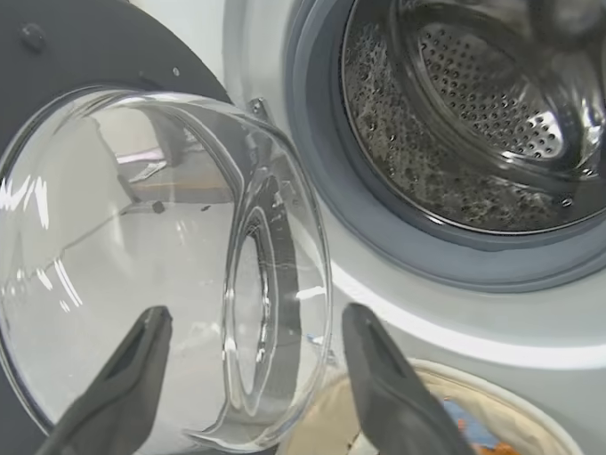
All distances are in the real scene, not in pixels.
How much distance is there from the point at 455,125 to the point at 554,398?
1.407 feet

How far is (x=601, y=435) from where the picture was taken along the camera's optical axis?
447 mm

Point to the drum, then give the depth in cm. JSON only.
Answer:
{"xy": [489, 96], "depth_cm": 72.8}

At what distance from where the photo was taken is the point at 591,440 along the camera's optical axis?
459mm

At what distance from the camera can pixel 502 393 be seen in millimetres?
478

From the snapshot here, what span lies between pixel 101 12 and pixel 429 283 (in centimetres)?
41.6

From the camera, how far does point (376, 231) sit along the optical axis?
524 millimetres

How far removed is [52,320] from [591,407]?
481 mm

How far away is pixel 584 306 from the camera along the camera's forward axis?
0.404 metres

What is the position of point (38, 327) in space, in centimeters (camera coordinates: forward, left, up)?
(22.7, 14.7, -5.5)

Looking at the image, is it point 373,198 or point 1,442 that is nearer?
point 1,442

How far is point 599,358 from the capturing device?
0.404 meters

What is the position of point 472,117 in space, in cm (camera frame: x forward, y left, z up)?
(73.9, -26.8, 17.3)

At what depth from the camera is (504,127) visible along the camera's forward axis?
0.742m

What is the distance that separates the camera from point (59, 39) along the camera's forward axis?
272 millimetres

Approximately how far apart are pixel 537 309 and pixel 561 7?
41.6 cm

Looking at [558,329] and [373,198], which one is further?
[373,198]

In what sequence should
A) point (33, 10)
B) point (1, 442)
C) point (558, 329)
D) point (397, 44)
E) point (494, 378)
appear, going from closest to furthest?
point (1, 442), point (33, 10), point (558, 329), point (494, 378), point (397, 44)
